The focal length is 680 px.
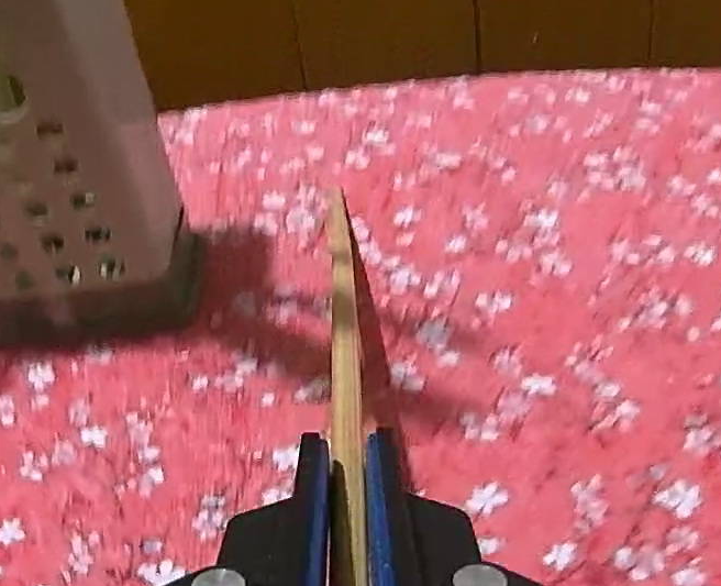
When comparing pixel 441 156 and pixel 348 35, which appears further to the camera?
pixel 348 35

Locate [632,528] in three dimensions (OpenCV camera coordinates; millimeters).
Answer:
(73, 63, 164)

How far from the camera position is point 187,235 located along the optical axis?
25.9cm

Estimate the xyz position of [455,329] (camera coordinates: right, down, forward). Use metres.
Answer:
(0.032, 0.012, 0.225)

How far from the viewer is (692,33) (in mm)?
1345

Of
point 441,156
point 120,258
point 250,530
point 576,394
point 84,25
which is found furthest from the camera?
point 441,156

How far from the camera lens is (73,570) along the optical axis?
0.172 meters

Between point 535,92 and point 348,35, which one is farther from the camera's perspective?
point 348,35

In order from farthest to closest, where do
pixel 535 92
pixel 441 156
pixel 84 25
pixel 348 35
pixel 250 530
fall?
pixel 348 35 > pixel 535 92 > pixel 441 156 > pixel 84 25 > pixel 250 530

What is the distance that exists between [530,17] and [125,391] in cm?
132.5

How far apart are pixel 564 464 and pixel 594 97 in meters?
0.220

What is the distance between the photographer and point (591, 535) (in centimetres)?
16.5

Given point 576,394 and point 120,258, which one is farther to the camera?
point 120,258

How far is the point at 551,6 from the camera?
1296mm

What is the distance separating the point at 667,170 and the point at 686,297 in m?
0.082

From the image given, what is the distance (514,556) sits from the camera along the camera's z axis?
0.537 feet

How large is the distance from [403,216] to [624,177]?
9.9 cm

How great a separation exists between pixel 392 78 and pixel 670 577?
135.1 cm

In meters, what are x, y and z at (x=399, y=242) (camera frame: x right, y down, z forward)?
(0.015, -0.019, 0.261)

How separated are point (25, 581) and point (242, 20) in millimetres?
1274

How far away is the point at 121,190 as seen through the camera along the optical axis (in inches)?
7.90

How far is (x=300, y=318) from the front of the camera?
237 millimetres

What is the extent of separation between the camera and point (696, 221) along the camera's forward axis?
0.827ft
